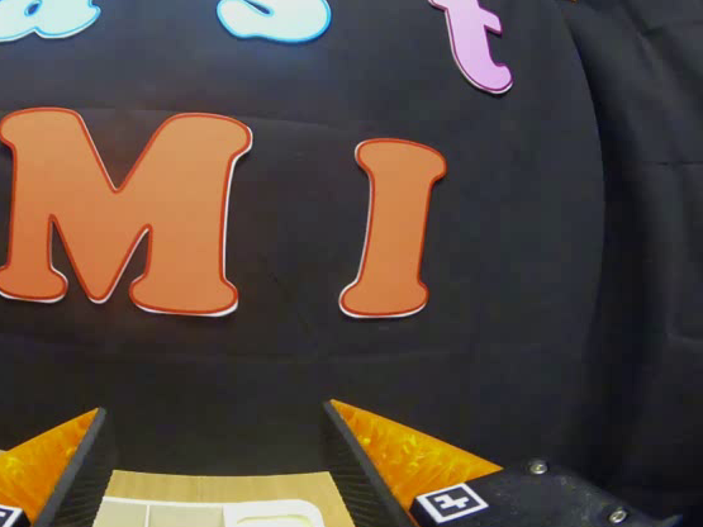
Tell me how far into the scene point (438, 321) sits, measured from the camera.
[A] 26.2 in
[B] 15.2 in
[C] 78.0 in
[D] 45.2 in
A
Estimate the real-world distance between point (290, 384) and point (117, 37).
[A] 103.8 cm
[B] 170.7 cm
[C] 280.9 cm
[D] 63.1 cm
D
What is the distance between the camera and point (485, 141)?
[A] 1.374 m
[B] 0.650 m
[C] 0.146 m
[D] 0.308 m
B
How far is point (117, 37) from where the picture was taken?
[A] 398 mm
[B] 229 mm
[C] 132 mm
A
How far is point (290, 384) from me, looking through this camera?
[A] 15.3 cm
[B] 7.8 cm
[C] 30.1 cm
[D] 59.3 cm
D
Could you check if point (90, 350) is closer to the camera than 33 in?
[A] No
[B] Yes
B
